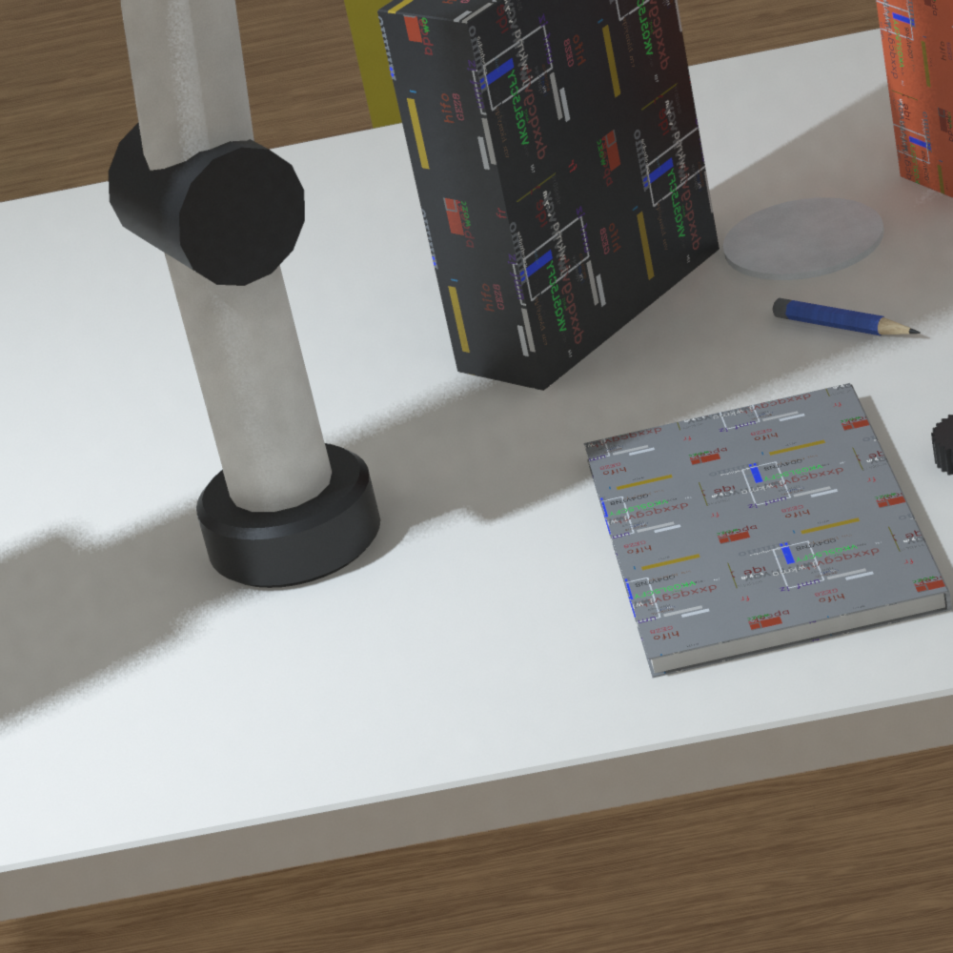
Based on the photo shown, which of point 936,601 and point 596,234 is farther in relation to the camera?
point 596,234

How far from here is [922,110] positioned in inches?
69.47

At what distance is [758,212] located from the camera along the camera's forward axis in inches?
70.84

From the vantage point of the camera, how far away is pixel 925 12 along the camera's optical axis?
1.72 metres

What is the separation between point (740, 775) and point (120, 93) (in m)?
2.75

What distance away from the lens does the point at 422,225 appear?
1879 mm

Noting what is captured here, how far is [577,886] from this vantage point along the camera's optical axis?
8.070 ft

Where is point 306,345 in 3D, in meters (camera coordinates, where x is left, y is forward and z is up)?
(0.095, 1.775, 0.073)

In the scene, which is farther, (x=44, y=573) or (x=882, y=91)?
(x=882, y=91)

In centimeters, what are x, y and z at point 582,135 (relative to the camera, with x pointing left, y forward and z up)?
(-5.6, 166.1, 17.8)

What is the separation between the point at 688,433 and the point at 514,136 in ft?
0.58

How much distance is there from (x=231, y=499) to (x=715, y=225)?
357 mm

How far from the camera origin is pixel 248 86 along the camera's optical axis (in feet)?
12.98

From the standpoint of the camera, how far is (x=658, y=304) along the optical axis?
1.74 m

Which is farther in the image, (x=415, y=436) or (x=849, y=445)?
(x=415, y=436)

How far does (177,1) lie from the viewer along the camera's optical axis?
56.12 inches

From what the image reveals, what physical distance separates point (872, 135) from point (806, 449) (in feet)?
1.21
